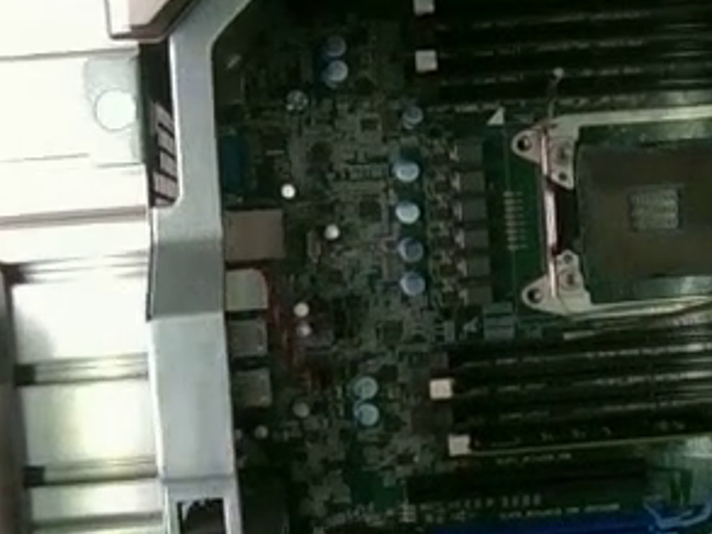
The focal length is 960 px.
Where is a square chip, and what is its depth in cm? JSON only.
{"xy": [657, 200], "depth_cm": 35.4}
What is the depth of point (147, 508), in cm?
37.3
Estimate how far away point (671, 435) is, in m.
0.35
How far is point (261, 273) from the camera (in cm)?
32.6
